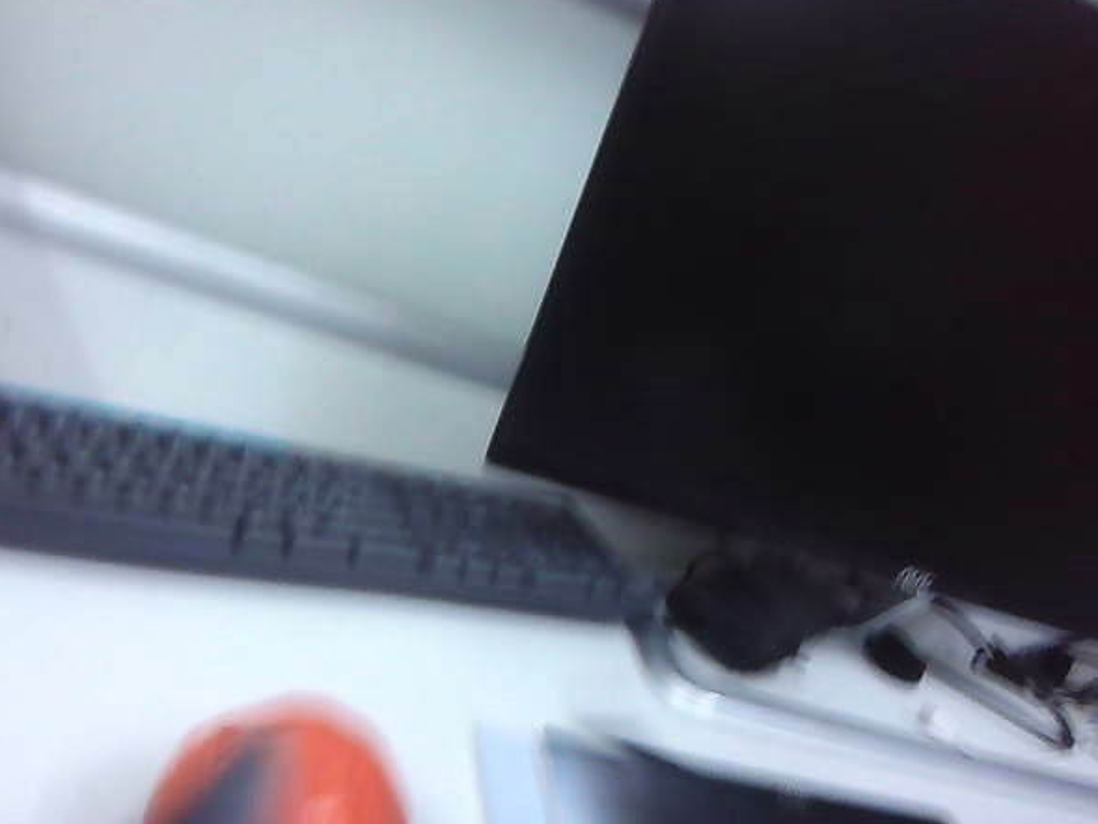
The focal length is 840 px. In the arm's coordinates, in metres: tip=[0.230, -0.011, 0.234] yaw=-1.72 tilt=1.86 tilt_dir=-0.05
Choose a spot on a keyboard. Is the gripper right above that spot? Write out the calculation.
Keyboard: pixel (6, 466)
Spot straight below the gripper: below the picture
Gap right in the picture ≈ -0.200 m
Gap up in the picture ≈ 0.302 m
Picture right, in the arm's axes = (cos(yaw), sin(yaw)) = (cos(-1.72), sin(-1.72)) = (-0.149, -0.989)
Picture up, in the arm's axes = (-sin(yaw), cos(yaw)) = (0.989, -0.149)
Move = gap right * picture right + gap up * picture up = -0.200 * (-0.149, -0.989) + 0.302 * (0.989, -0.149) = (0.328, 0.153) m
Goal = tip + move = (0.230, -0.011) + (0.328, 0.153) = (0.558, 0.142) m
Length of the move = sqrt(0.328^2 + 0.153^2) = 0.362 m
Lined up (within 0.02 m)? 0.362 >= 0.02, so no
